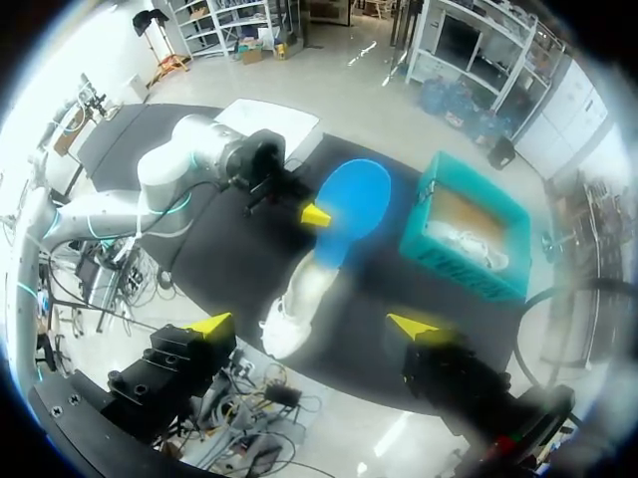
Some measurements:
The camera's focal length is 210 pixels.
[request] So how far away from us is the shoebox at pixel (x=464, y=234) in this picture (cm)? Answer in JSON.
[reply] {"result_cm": 45.3}
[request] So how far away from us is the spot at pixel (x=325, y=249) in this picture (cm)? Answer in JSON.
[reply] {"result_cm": 36.0}
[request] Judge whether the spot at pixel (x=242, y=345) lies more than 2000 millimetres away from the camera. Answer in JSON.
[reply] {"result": false}
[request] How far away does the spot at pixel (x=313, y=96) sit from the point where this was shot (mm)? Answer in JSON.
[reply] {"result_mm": 1907}
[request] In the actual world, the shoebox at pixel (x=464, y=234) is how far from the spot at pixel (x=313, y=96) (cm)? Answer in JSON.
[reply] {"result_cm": 217.8}
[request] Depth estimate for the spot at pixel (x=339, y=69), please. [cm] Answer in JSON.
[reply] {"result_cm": 209.5}
